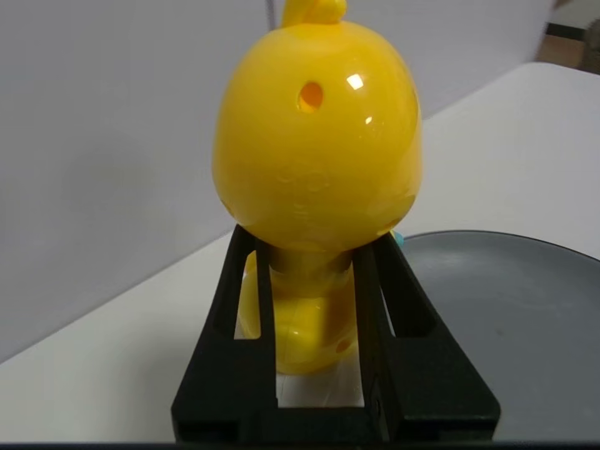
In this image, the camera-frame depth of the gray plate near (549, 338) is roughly twenty-five centimetres.
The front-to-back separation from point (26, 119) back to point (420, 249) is ten centimetres.
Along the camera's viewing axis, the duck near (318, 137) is eight centimetres out.
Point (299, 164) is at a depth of eight centimetres.
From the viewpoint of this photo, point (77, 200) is twenty-four centimetres away.
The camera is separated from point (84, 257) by twenty-six centimetres.
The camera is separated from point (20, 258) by twenty-three centimetres.
